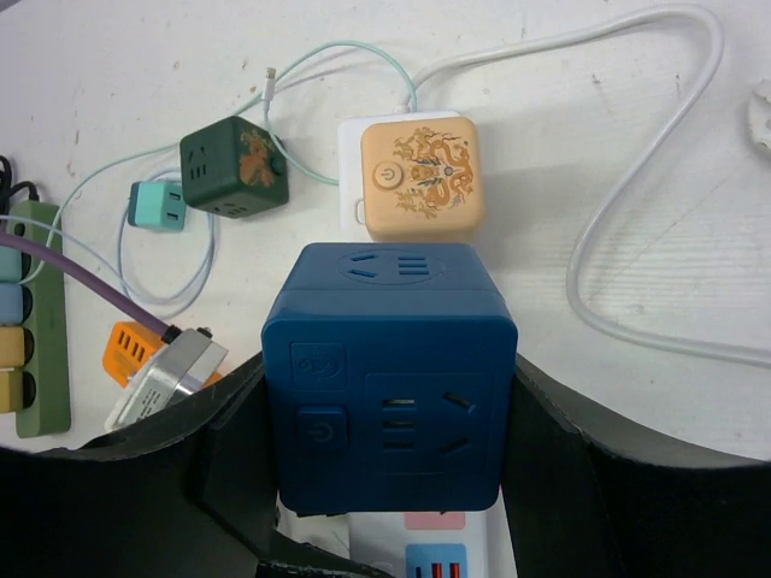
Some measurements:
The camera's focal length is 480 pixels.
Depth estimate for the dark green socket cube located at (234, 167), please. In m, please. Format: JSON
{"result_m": 0.325}

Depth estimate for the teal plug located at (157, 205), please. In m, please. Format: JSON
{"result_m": 0.406}

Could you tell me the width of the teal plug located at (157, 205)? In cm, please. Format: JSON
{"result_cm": 5.0}

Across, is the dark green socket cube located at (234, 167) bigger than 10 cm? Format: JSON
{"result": false}

